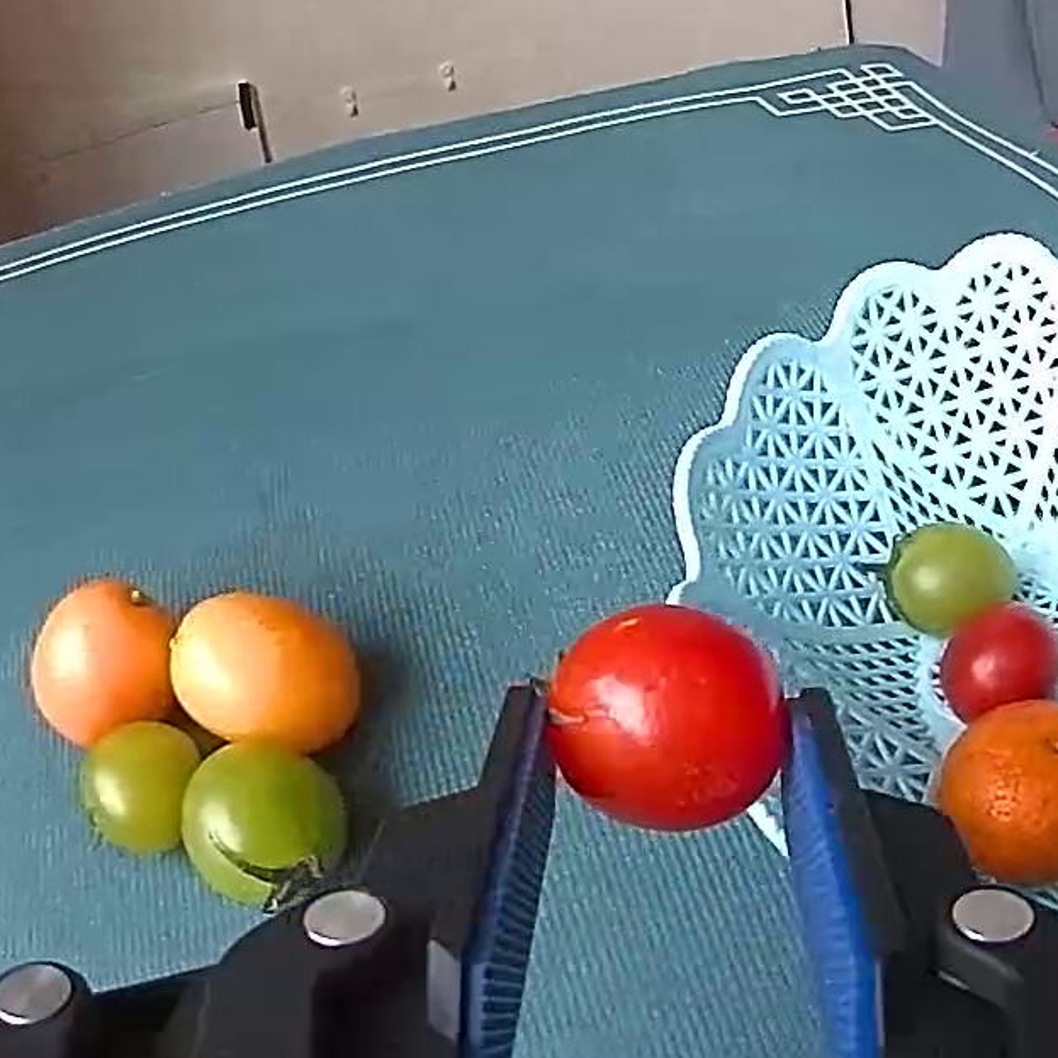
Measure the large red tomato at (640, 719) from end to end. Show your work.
True size ~ 2.7 cm
Opposite edges: (547, 719), (787, 719)
Apparent size = 787 - 547 = 240 px
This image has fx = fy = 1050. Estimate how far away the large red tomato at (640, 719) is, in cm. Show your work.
Distance from the camera = focal length * true size / apparent size = 1050 * 2.7 / 240 = 11.8 cm
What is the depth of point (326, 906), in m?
0.080
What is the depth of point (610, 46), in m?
1.432
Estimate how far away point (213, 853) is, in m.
0.182
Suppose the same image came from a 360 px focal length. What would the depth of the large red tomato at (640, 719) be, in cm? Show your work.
Distance from the camera = focal length * true size / apparent size = 360 * 2.7 / 240 = 4.1 cm
